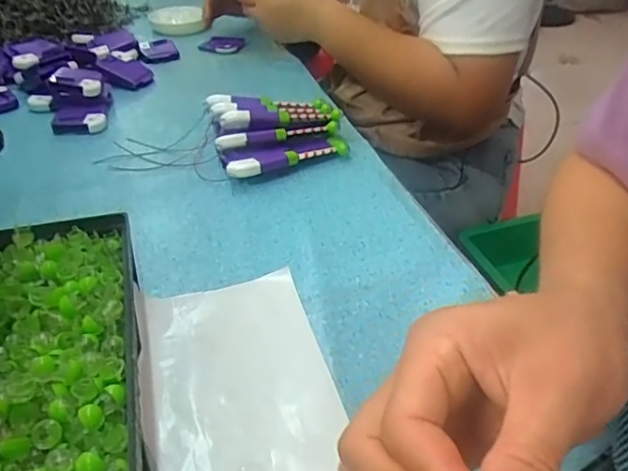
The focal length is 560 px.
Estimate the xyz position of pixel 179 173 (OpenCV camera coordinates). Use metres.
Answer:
(-0.127, -0.059, 0.525)

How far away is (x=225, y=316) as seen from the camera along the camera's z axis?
1.233 feet

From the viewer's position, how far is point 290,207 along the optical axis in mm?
481

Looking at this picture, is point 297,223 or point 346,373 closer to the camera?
point 346,373

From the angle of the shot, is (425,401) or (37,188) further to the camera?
(37,188)

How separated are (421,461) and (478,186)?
0.727m

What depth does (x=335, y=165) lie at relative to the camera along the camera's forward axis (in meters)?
0.535

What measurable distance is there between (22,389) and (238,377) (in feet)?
0.390

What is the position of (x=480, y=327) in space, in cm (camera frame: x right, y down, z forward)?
(5.9, 3.3, 19.9)

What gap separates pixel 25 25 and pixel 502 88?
0.676 m

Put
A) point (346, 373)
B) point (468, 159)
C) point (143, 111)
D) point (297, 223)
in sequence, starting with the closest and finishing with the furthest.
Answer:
point (346, 373), point (297, 223), point (143, 111), point (468, 159)

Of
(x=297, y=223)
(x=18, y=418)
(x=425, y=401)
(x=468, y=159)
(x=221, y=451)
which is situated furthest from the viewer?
(x=468, y=159)

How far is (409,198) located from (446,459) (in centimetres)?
34.3

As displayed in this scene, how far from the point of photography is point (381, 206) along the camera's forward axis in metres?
0.485

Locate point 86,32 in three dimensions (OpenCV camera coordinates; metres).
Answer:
(-0.328, -0.293, 0.796)

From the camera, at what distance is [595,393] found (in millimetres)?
182

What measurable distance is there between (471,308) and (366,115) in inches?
26.06

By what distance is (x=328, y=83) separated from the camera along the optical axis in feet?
3.174

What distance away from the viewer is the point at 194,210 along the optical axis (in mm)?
477

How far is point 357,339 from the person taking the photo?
1.186 feet

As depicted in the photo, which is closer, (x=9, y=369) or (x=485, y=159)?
(x=9, y=369)

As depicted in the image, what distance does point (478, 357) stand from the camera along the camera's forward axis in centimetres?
19.6

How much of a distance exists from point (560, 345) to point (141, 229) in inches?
13.66
